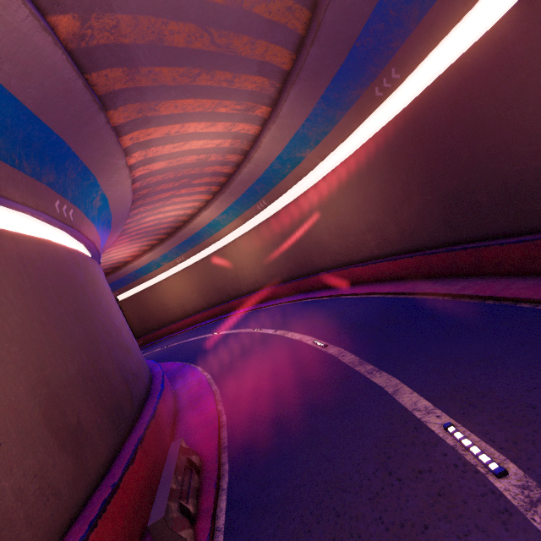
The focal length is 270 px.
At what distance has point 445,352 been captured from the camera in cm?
742

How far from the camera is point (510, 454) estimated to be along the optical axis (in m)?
4.26

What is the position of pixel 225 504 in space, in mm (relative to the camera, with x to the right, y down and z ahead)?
(-965, 4989, 5773)

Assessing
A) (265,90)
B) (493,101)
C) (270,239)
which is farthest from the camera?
(270,239)

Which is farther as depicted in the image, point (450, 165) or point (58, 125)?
point (450, 165)

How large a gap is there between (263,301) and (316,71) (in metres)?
21.6

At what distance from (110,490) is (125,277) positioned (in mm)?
37303

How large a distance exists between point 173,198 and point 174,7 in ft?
51.1

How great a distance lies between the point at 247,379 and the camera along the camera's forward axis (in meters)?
11.7

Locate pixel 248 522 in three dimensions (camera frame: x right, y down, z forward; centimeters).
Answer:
(-42, 477, 512)

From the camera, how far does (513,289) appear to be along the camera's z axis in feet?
28.8

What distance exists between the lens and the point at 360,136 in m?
14.6

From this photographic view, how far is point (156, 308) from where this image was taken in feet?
130

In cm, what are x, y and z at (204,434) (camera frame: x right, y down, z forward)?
(-208, 520, 860)

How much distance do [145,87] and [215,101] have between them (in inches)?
142

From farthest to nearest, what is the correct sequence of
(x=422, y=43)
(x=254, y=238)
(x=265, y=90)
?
(x=254, y=238) > (x=265, y=90) > (x=422, y=43)

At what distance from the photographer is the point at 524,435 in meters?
4.43

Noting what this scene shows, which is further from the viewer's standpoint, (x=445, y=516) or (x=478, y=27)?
(x=478, y=27)

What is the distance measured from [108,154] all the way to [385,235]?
1425 cm

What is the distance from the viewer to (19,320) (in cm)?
590

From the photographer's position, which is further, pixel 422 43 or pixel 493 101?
pixel 422 43

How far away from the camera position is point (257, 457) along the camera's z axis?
671cm

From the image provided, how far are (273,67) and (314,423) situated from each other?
13.7 meters
